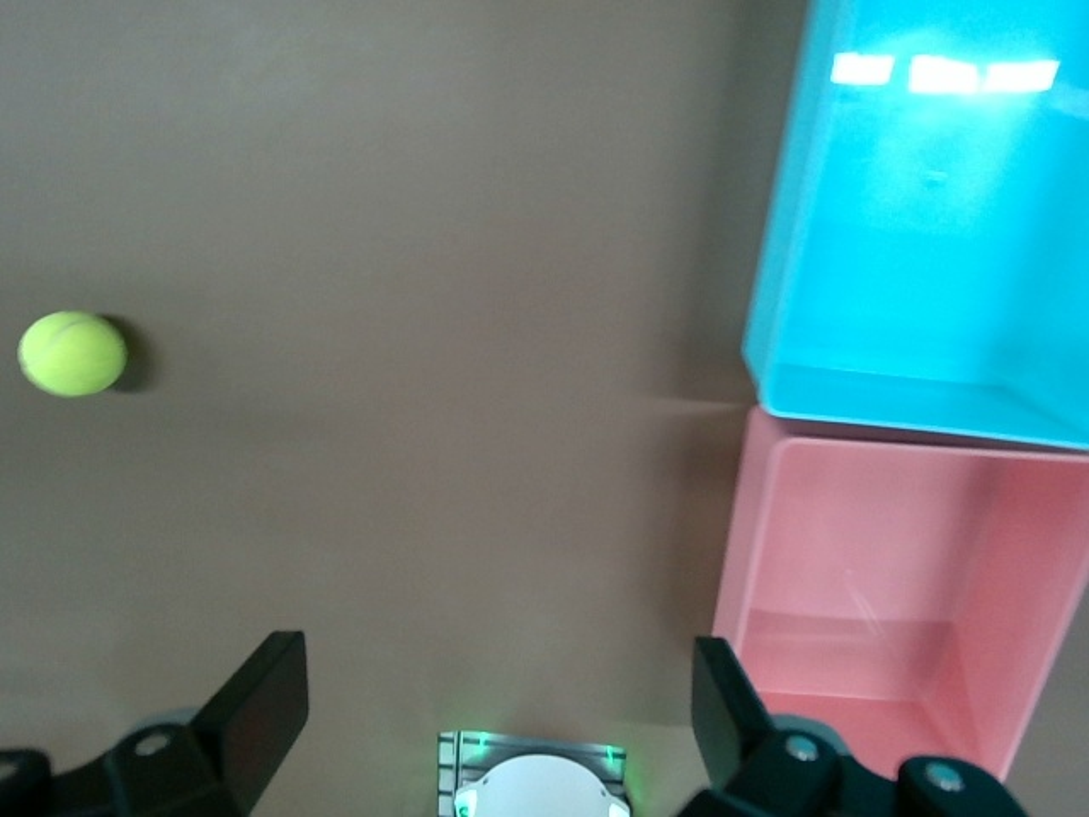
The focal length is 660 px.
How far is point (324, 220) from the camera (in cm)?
50.8
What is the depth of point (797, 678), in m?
0.63
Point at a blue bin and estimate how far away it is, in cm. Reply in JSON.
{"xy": [919, 223], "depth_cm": 49.1}
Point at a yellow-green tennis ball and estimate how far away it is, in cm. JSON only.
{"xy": [72, 353], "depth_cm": 47.5}
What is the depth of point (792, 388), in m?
0.48
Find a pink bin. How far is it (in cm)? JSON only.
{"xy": [885, 581], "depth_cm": 58.8}
